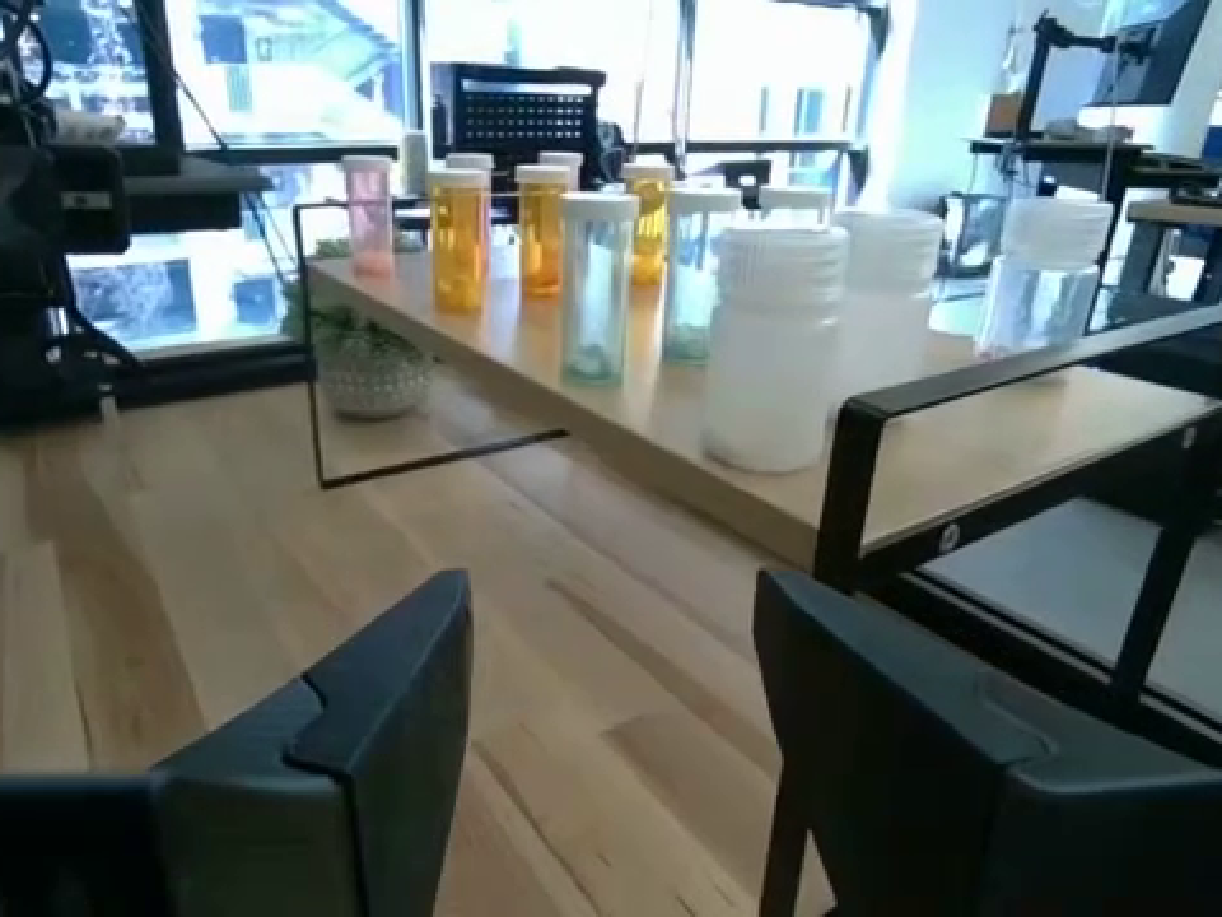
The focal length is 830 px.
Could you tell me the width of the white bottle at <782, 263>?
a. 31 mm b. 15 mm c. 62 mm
a
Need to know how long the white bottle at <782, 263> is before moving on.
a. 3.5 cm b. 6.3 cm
b
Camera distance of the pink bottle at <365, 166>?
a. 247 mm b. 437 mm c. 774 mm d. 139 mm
b
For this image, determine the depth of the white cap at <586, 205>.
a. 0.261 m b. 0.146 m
a
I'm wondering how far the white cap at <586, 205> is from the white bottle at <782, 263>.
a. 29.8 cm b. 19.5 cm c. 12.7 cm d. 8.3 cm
d
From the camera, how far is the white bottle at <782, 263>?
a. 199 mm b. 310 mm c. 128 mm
a
